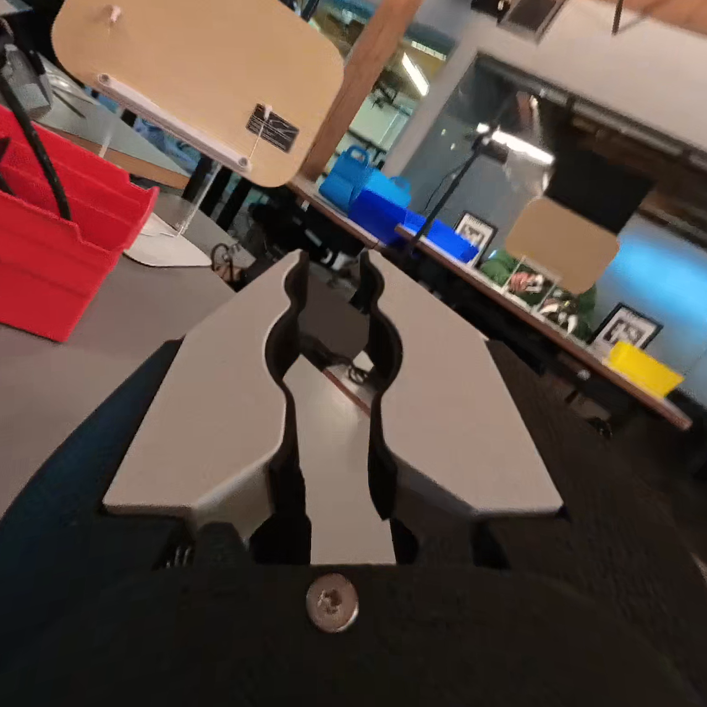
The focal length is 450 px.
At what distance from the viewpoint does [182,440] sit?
75 mm

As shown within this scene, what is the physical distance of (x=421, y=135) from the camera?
3.928 m

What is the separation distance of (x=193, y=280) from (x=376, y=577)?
592 mm

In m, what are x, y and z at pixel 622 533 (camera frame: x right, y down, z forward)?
(0.036, 0.023, 0.066)

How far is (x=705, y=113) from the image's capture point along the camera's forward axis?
3.091 m

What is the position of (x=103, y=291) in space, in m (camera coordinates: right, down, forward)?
(-0.260, -0.068, 0.445)

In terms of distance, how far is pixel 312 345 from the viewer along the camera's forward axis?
2.196 feet

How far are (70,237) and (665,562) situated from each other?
0.350m

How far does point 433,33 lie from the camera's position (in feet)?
12.338

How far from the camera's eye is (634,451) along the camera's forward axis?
11.945 feet

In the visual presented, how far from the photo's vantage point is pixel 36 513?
6.5 centimetres

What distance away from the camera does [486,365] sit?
91 millimetres

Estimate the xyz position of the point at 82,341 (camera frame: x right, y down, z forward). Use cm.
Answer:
(-22.9, -1.3, 36.7)

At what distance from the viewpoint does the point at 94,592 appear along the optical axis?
0.058 metres
